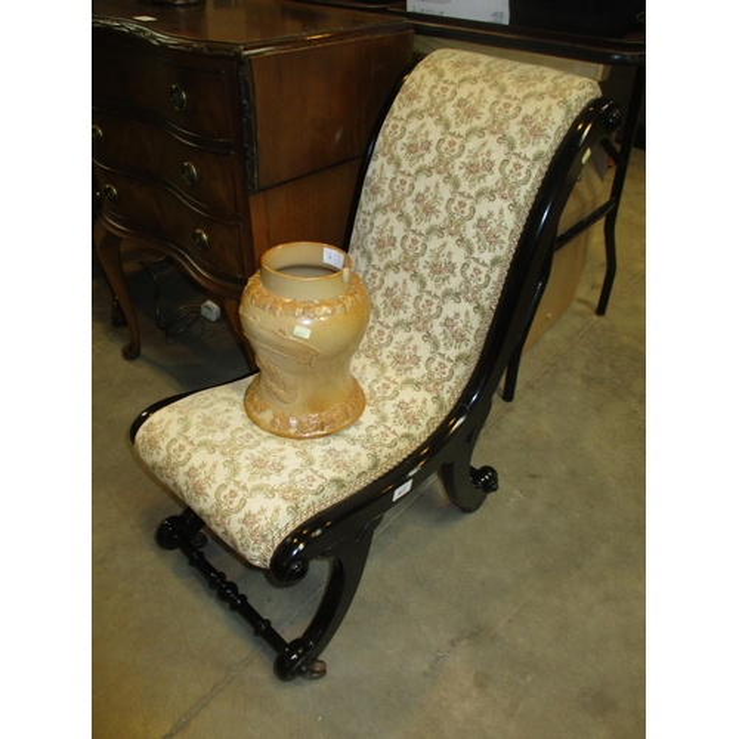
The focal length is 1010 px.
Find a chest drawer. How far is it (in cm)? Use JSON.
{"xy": [173, 222], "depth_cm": 179.4}
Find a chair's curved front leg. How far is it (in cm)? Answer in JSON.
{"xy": [328, 606], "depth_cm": 152.1}
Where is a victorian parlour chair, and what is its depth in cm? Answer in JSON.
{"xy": [416, 342], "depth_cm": 161.3}
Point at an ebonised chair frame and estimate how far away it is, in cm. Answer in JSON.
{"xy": [432, 457], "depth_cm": 148.7}
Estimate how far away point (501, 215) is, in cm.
150.3
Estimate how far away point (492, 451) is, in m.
1.969
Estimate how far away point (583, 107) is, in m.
1.480
